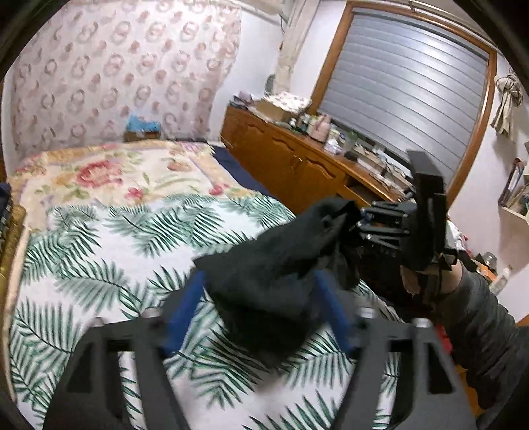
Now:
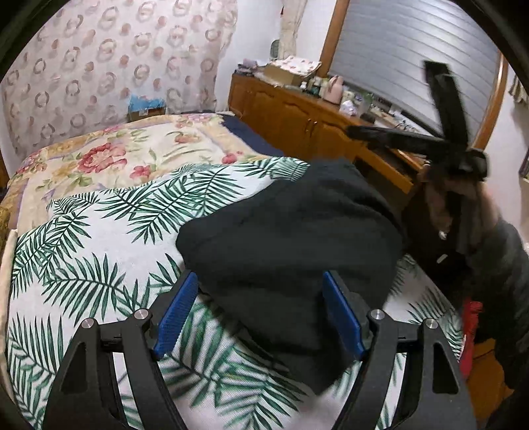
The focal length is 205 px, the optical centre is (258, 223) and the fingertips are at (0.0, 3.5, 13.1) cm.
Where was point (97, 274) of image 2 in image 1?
[106, 275]
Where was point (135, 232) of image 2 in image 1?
[137, 247]
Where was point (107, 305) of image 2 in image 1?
[114, 299]
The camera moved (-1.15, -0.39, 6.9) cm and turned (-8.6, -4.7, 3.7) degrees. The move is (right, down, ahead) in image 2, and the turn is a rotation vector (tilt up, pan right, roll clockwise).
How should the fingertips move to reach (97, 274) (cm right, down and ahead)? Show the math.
Same point in image 1: (106, 275)
Lens distortion: large, but it mostly cancels out here
Corrected for the turn = (106, 275) rotated by (8.6, 4.7, -3.7) degrees = (137, 250)
Shift in x = 137 − 97 = 40 px
Pixels from centre = 137 − 258 = -121 px
Depth = (focal length × move right − pixels from centre × move ahead) ÷ shift = (205 × (-1.15) − (-121) × 6.9) ÷ 40 = (-235.75 − (-834.9)) ÷ 40 = 599.15 ÷ 40 = 15.0 cm
Right of the camera ≈ -15.9 cm
Down from the camera ≈ 5.0 cm
From the fingertips = (right, down, depth) − fingertips = (-15.9, 5.0, 15.0) − (0.0, 3.5, 13.1) = (-15.9, 1.5, 1.9) cm
Would closing now pinch that exact spot? no
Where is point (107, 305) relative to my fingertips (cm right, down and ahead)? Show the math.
Same point in image 1: (114, 299)
Lens distortion: large, but it mostly cancels out here
Corrected for the turn = (114, 299) rotated by (8.6, 4.7, -3.7) degrees = (147, 270)
Shift in x = 147 − 107 = 40 px
Pixels from centre = 147 − 258 = -111 px
Depth = (focal length × move right − pixels from centre × move ahead) ÷ shift = (205 × (-1.15) − (-111) × 6.9) ÷ 40 = (-235.75 − (-765.9)) ÷ 40 = 530.15 ÷ 40 = 13.3 cm
Right of the camera ≈ -13.4 cm
Down from the camera ≈ 7.3 cm
From the fingertips = (right, down, depth) − fingertips = (-13.4, 7.3, 13.3) − (0.0, 3.5, 13.1) = (-13.4, 3.8, 0.2) cm
Would closing now pinch that exact spot? no
